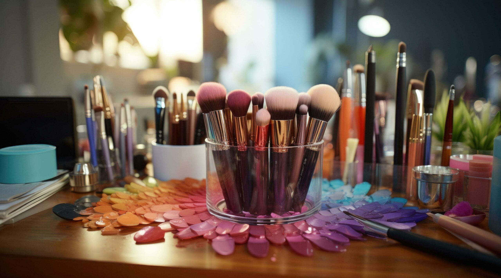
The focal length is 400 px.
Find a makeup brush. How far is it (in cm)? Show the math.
Location: (220, 138)
Opposite edges: (207, 82), (234, 212)
Apparent size = √((234 − 207)² + (212 − 82)²) = 133 px
Physical size ≈ 15.9 cm
Distance from the camera = focal length × physical size ÷ apparent size = 400 × 15.9 ÷ 133 = 47.8 cm
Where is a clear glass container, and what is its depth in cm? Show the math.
Location: (263, 182)
Opposite edges: (207, 182), (320, 182)
Apparent size = 320 − 207 = 113 px
Physical size ≈ 13.6 cm
Distance from the camera = focal length × physical size ÷ apparent size = 400 × 13.6 ÷ 113 = 48.1 cm
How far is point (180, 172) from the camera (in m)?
0.651
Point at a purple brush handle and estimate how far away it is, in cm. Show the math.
Location: (260, 183)
Opposite edges: (258, 215), (262, 150)
Apparent size = √((262 − 258)² + (215 − 150)²) = 65 px
Physical size ≈ 7.6 cm
Distance from the camera = focal length × physical size ÷ apparent size = 400 × 7.6 ÷ 65 = 46.8 cm
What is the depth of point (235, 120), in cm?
48.2
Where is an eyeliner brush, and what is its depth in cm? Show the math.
Location: (429, 113)
Opposite edges: (426, 164), (431, 69)
Apparent size = √((431 − 426)² + (164 − 69)²) = 95 px
Physical size ≈ 13.8 cm
Distance from the camera = focal length × physical size ÷ apparent size = 400 × 13.8 ÷ 95 = 58.1 cm
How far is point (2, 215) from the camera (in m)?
0.473
